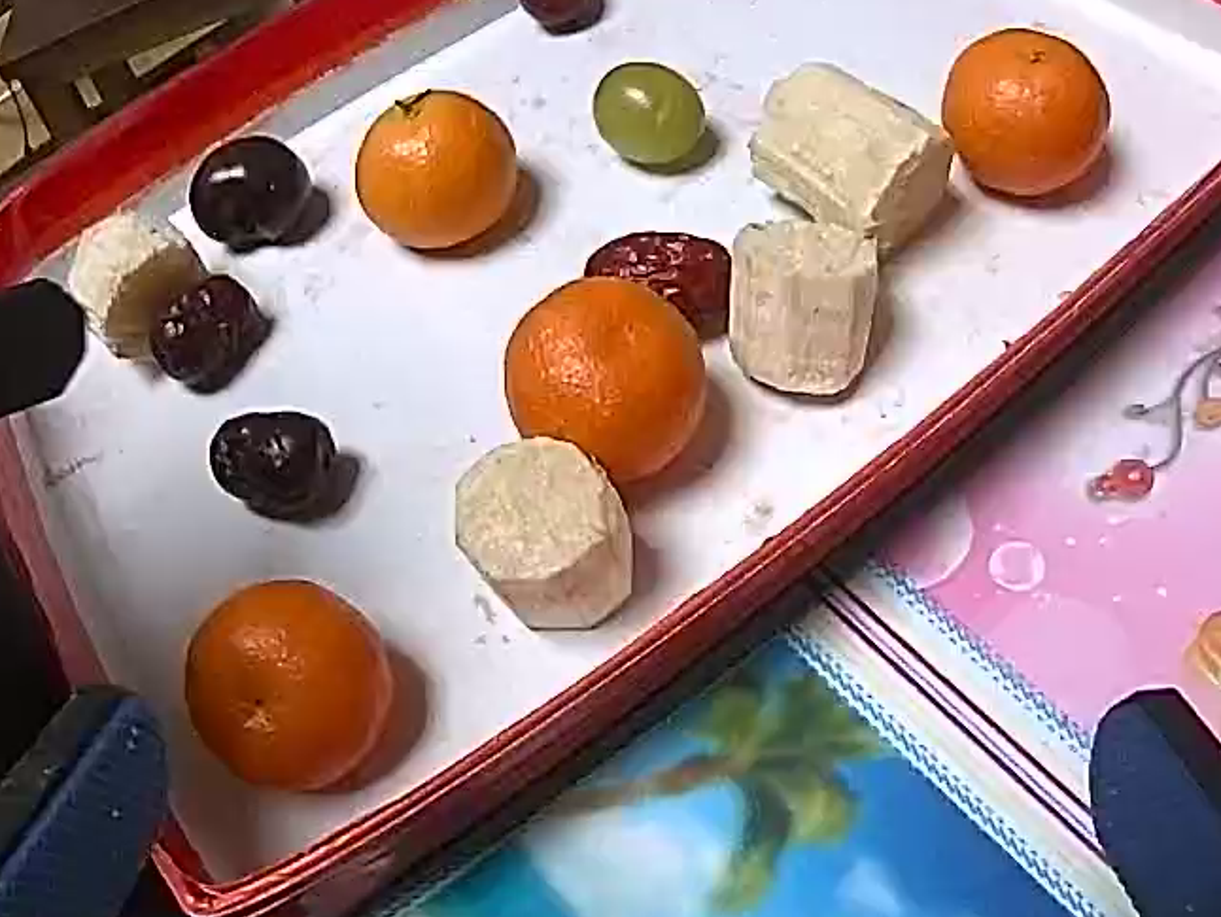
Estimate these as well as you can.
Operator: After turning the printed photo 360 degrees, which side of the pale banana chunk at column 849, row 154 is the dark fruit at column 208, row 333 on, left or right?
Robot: left
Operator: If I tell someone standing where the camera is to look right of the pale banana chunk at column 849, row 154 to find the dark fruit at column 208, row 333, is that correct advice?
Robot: no
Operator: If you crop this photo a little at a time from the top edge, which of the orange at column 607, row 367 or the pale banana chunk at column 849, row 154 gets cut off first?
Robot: the pale banana chunk
